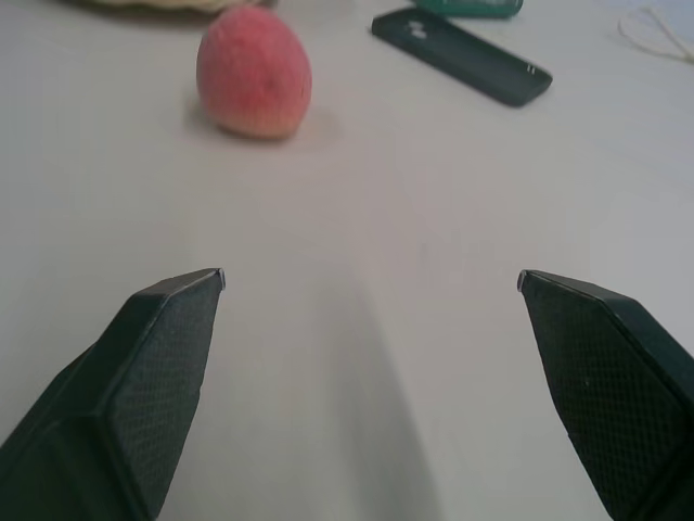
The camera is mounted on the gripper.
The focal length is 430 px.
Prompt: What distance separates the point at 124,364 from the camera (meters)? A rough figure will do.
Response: It's 0.06 m away.

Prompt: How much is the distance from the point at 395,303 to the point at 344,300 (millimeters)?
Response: Close to 21 mm.

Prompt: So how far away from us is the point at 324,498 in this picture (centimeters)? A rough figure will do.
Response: It's about 12 cm away.

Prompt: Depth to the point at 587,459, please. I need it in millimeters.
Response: Close to 74 mm.

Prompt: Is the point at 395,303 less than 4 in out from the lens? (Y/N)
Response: N

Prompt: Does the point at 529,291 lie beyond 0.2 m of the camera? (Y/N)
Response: N

